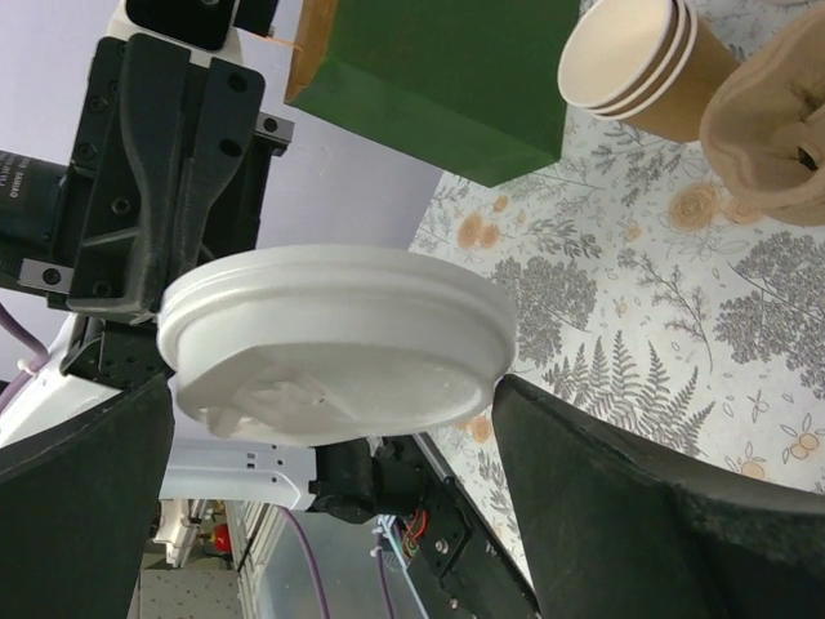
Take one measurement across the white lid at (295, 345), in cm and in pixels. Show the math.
True size ≈ 8.3 cm
Opposite edges: (162, 353), (514, 334)
Size in pixels = sqrt((514 - 162)^2 + (353 - 334)^2) = 353 px
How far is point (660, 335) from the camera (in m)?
0.43
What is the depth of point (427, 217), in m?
0.78
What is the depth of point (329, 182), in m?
0.78
